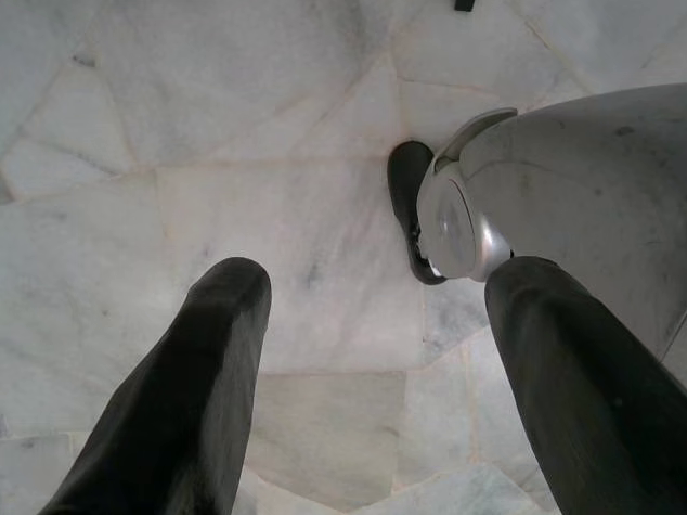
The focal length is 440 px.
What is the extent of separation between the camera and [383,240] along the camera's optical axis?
0.592 metres

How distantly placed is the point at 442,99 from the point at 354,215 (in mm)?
184

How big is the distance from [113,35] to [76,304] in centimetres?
37.5

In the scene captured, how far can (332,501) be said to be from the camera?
699 millimetres

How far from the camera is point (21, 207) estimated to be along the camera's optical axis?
1.960ft

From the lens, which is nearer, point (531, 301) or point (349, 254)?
point (531, 301)

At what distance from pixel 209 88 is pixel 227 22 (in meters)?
0.082

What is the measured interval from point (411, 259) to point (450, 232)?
1.010 feet

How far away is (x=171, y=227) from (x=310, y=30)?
31.3 cm

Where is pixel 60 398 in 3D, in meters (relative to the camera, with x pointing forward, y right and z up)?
(0.672, -0.440, -0.219)

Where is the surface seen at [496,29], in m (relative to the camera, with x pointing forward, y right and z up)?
(0.528, 0.187, 0.278)

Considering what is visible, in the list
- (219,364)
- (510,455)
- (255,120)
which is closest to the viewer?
(219,364)

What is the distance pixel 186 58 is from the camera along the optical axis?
21.37 inches

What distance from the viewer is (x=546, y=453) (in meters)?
0.076

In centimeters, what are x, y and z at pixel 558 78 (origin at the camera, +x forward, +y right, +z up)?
(53.8, 26.8, 22.3)

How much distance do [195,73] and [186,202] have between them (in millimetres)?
164

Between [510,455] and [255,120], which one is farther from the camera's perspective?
[510,455]

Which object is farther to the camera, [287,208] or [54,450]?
[54,450]

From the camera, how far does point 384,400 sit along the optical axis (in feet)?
2.137

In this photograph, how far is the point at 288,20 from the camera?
53.3 centimetres

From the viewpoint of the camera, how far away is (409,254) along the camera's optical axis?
0.591 m

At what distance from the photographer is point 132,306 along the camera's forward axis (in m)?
0.627

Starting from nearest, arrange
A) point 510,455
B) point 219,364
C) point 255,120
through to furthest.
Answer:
point 219,364 → point 255,120 → point 510,455
